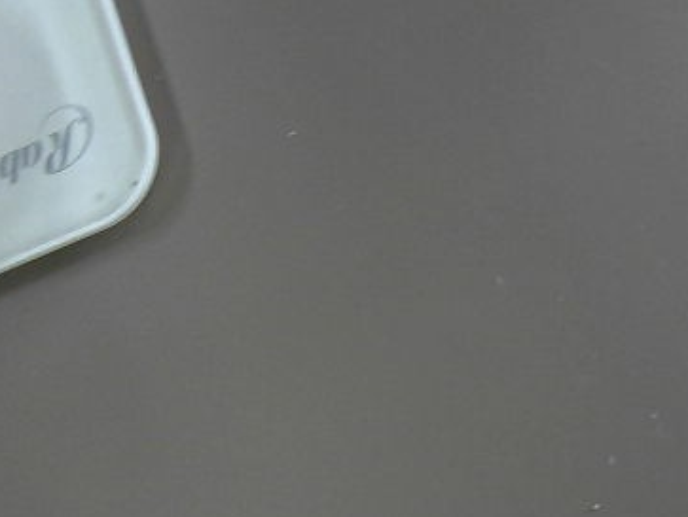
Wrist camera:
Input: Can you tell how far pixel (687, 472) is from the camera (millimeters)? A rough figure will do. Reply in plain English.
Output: Pixel (687, 472) sits 325 mm from the camera.
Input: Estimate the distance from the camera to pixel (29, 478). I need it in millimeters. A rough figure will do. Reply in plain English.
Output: Seen from the camera, pixel (29, 478) lies at a depth of 390 mm.
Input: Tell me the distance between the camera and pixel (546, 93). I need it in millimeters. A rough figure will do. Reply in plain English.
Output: From the look of it, pixel (546, 93) is 350 mm from the camera.
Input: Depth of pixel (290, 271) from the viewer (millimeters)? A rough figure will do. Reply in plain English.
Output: In camera coordinates, pixel (290, 271) has a depth of 370 mm.
